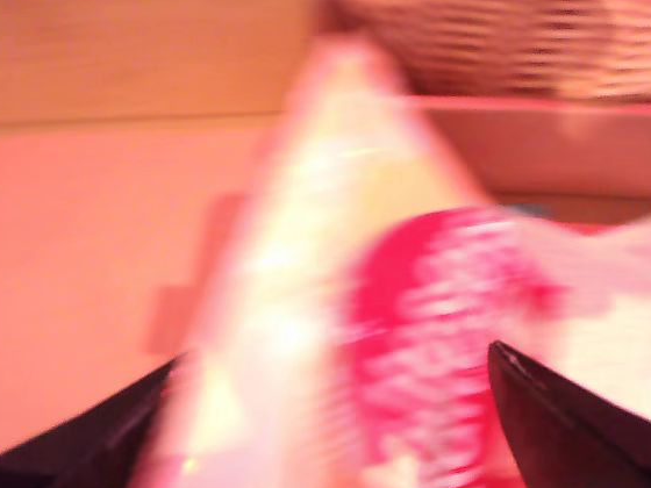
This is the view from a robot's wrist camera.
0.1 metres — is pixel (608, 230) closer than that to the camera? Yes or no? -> No.
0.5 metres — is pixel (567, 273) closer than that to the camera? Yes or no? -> Yes.
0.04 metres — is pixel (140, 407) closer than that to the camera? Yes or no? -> No.
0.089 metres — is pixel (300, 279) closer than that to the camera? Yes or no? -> No.
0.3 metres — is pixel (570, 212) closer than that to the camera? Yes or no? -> Yes.
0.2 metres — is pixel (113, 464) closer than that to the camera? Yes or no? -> Yes.
